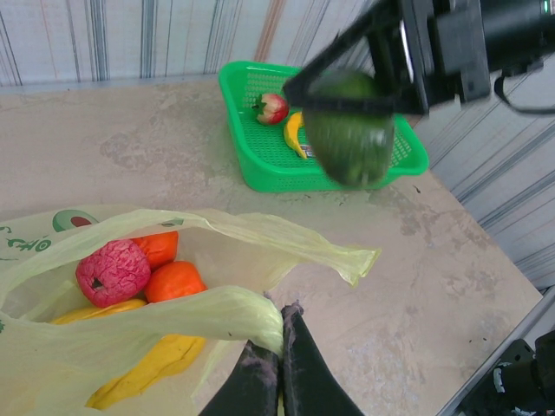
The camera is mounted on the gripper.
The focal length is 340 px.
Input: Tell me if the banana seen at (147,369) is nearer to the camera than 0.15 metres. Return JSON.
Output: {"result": false}
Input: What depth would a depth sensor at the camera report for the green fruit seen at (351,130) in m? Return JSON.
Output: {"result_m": 0.197}
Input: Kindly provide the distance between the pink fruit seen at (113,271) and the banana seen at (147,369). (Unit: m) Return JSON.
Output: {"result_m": 0.105}
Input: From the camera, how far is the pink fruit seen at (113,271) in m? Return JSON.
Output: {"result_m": 0.334}
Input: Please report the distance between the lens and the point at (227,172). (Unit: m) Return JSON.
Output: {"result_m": 0.578}
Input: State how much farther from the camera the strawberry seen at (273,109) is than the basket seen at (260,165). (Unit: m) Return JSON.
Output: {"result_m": 0.154}
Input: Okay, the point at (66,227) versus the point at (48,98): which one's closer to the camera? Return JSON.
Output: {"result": "point at (66,227)"}
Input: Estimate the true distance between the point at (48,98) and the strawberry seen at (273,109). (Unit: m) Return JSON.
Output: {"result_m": 0.377}
